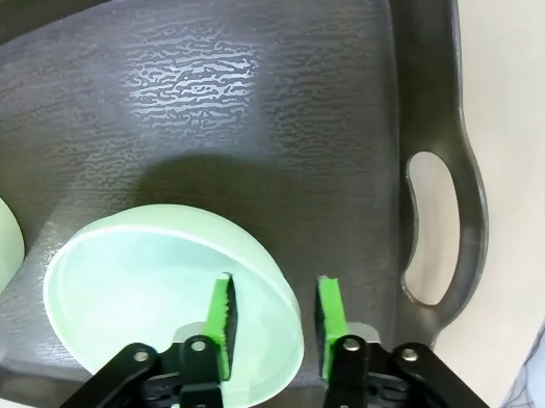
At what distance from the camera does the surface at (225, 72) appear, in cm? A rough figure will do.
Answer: 15 cm or so.
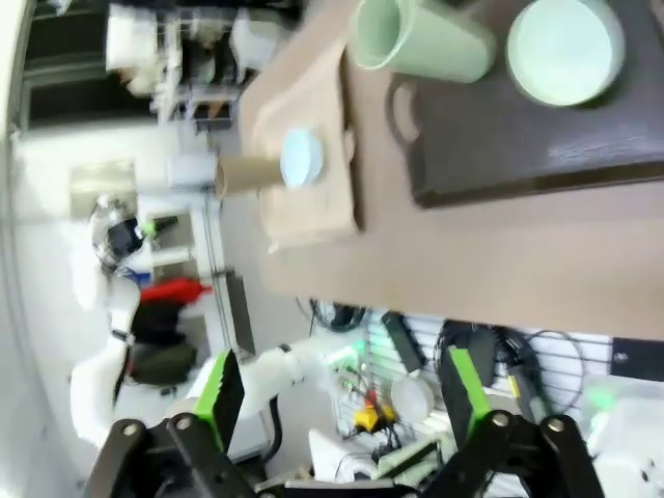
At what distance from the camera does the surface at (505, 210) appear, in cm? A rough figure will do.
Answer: 43 cm or so.
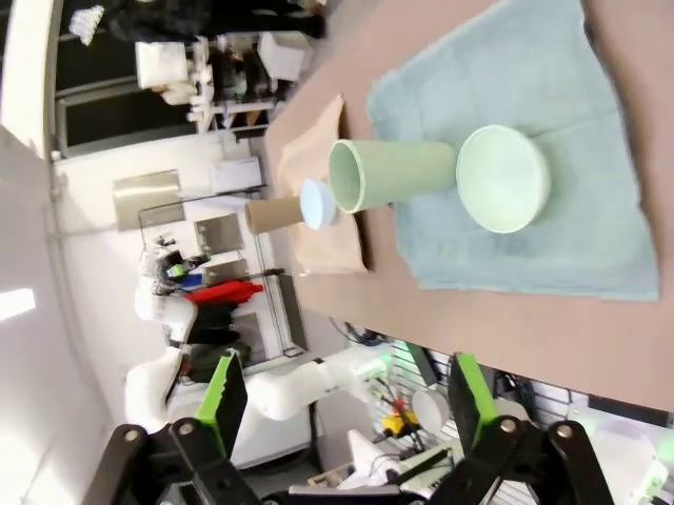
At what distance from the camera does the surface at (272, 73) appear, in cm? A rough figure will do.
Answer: 250 cm or so.
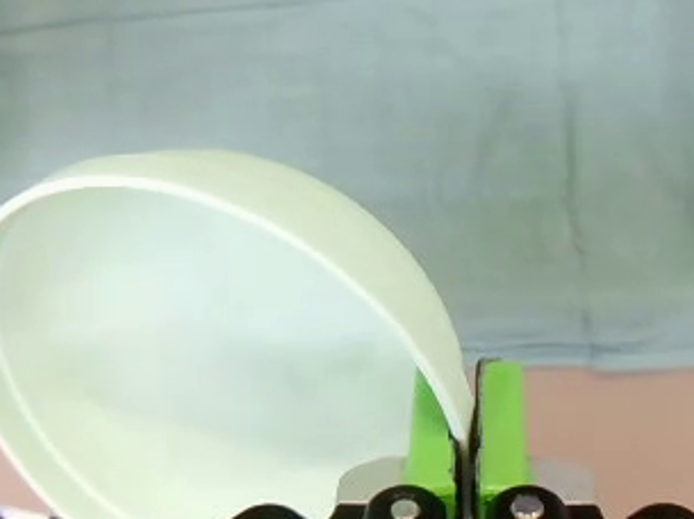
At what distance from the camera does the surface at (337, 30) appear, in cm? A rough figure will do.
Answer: 37 cm or so.
